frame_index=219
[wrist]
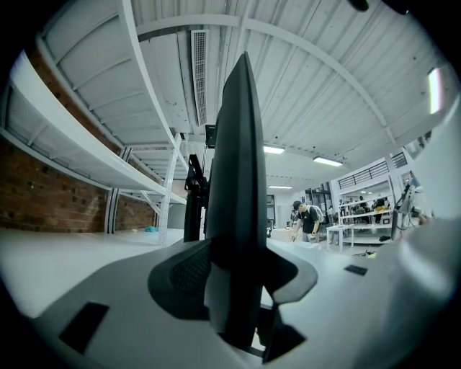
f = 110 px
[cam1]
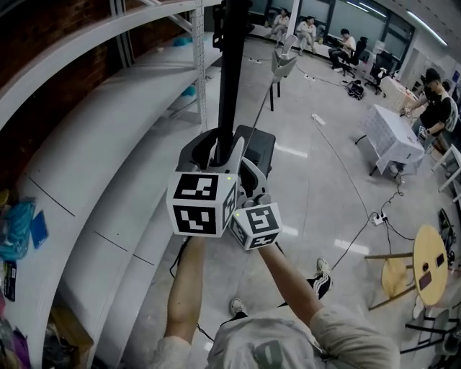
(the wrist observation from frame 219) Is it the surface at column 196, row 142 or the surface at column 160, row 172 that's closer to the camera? surface at column 160, row 172
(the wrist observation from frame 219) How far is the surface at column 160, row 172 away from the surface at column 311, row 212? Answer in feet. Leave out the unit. 10.0
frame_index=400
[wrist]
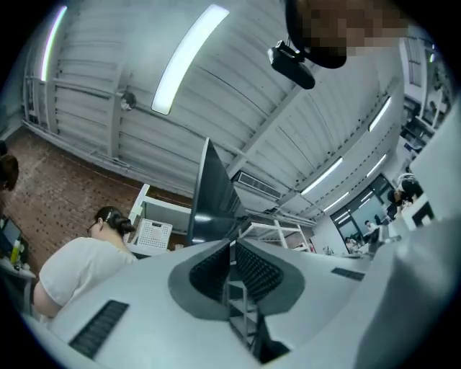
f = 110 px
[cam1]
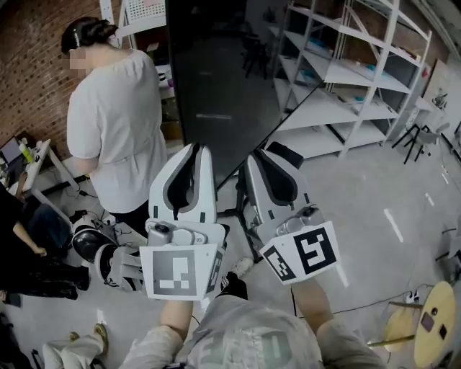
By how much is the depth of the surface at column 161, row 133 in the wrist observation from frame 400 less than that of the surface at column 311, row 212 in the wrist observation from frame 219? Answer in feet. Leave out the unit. 2.0
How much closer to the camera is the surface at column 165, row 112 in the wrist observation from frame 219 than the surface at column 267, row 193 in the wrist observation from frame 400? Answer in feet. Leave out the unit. 3.3
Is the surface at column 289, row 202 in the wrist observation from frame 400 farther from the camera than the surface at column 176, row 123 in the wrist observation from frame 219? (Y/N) Y
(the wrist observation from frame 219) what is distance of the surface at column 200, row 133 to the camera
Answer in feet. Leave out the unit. 7.2
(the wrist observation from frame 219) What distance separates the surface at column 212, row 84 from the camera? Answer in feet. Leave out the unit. 3.9
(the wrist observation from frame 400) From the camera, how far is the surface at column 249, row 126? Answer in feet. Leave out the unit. 5.0
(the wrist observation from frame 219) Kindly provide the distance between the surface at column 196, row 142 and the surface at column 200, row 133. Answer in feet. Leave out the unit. 0.7
